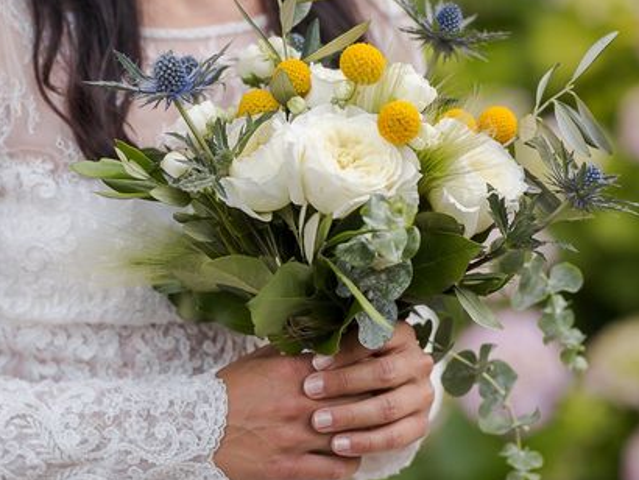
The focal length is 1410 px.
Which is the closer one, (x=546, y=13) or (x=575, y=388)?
(x=575, y=388)

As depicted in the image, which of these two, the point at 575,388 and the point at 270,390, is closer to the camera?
the point at 270,390

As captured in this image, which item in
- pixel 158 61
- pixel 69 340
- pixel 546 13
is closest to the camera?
pixel 158 61

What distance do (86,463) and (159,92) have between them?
439 mm

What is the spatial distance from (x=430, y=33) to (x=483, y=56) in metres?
0.07

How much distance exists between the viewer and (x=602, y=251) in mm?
3728

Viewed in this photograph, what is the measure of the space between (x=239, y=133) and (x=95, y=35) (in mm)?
383

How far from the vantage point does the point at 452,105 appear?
1.51 meters

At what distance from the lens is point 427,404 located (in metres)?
1.62

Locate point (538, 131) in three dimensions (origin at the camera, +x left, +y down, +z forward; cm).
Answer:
(-23, -12, 151)

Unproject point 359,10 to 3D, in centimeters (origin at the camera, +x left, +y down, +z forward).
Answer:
(-6, -32, 199)

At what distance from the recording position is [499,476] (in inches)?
134

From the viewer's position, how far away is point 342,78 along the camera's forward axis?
56.4 inches

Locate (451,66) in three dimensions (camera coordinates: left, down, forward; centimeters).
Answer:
(-17, -22, 180)

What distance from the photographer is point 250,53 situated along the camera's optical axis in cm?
149

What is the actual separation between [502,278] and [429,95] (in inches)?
8.4

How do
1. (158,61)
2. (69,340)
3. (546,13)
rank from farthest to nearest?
(546,13) → (69,340) → (158,61)

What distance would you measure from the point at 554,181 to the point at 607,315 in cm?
243

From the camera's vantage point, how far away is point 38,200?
162 centimetres

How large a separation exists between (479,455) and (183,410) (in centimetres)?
194

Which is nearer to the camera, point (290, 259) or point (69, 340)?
point (290, 259)

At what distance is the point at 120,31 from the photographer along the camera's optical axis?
173 cm

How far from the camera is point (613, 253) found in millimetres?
3703
